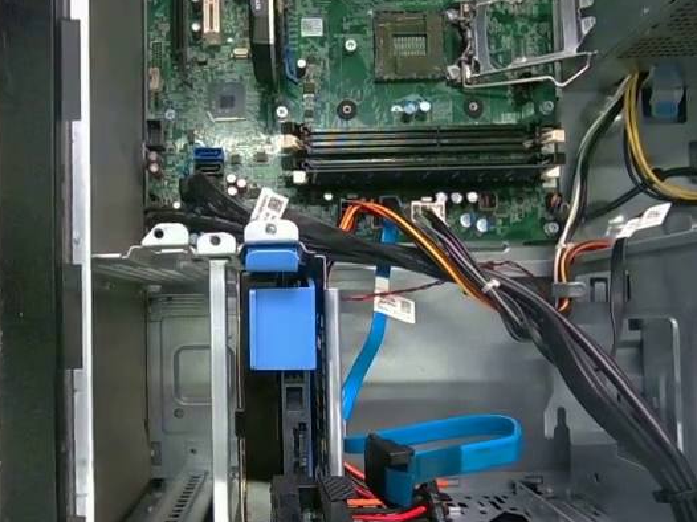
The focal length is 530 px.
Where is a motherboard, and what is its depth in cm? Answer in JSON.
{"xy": [312, 86], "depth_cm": 31.3}
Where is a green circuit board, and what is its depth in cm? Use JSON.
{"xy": [212, 105], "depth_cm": 31.5}
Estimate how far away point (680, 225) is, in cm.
23.0
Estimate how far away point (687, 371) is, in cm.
21.5
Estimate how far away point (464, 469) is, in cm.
18.3
